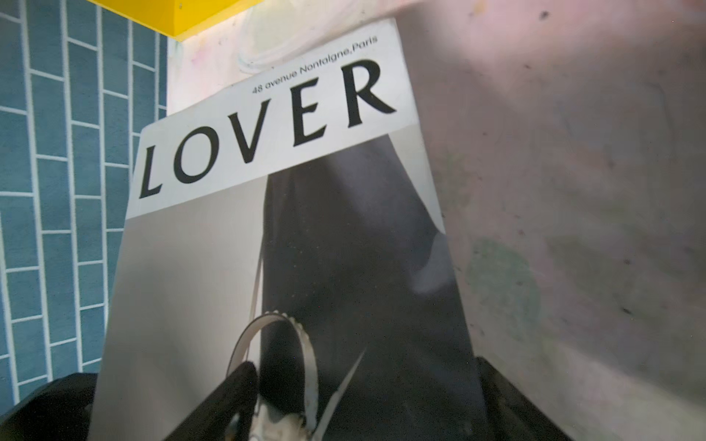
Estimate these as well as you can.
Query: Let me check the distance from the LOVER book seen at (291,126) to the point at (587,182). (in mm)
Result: 134 millimetres
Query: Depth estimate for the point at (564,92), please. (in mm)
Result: 112 millimetres
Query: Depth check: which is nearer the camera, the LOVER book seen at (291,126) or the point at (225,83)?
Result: the LOVER book seen at (291,126)
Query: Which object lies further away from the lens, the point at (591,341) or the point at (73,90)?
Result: the point at (73,90)
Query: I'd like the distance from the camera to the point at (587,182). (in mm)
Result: 109 millimetres
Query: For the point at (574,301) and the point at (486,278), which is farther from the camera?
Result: the point at (486,278)
